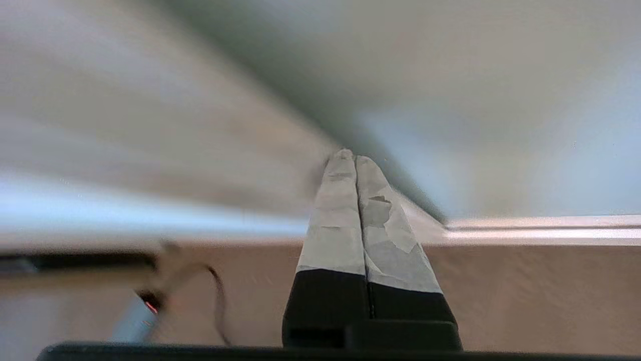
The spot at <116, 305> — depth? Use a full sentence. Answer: The range from the camera to the spot at <116, 305> is 1196 mm.
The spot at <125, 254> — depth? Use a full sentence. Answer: The range from the camera to the spot at <125, 254> is 1099 mm.
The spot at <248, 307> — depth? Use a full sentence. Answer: The range from the camera to the spot at <248, 307> is 974 mm.
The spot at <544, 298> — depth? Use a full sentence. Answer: The range from the camera to the spot at <544, 298> is 697 mm.
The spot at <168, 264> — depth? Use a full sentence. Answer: The range from the camera to the spot at <168, 264> is 1132 mm.
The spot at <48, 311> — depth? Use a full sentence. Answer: The range from the camera to the spot at <48, 311> is 1348 mm.
